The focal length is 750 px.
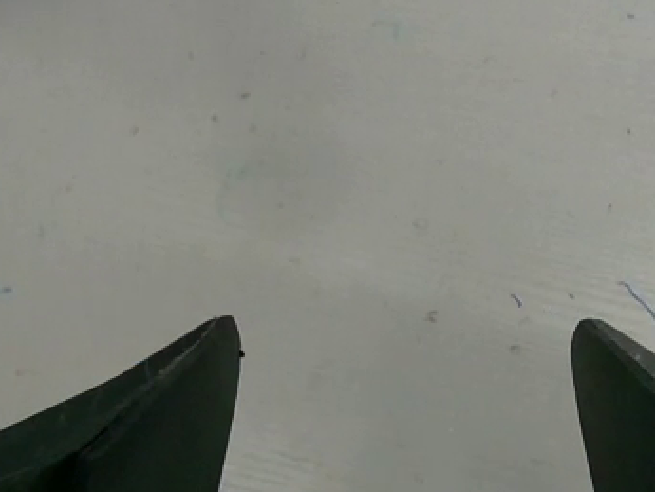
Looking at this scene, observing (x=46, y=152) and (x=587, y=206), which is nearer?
(x=587, y=206)

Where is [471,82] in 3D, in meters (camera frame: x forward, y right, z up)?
(0.291, 0.057, 0.064)

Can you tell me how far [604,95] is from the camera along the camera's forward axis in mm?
275

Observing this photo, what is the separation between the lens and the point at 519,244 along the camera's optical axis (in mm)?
270

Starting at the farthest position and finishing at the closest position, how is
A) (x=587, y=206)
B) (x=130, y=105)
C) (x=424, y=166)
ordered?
(x=130, y=105) > (x=424, y=166) > (x=587, y=206)

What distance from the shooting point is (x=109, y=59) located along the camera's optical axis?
1.124ft

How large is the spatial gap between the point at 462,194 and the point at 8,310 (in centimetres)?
19.3

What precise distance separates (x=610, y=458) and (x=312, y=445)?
0.165 meters

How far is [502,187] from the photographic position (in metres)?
0.277

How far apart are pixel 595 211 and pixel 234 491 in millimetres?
167

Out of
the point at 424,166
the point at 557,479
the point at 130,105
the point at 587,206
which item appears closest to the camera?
the point at 557,479

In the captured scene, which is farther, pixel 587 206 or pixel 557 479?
pixel 587 206

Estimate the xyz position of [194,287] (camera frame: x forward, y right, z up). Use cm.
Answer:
(30.2, -5.2, -1.7)

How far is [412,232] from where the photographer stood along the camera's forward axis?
0.927ft

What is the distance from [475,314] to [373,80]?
0.343 ft

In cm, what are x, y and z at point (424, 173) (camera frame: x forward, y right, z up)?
(28.7, 3.8, 2.8)

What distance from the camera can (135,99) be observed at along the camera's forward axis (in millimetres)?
333

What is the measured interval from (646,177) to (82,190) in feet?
0.751

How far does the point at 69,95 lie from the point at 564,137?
0.706ft

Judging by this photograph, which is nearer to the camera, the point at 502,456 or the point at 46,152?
the point at 502,456

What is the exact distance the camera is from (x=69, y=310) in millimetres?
315

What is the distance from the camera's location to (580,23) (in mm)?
285

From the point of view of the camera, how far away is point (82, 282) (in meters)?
0.317
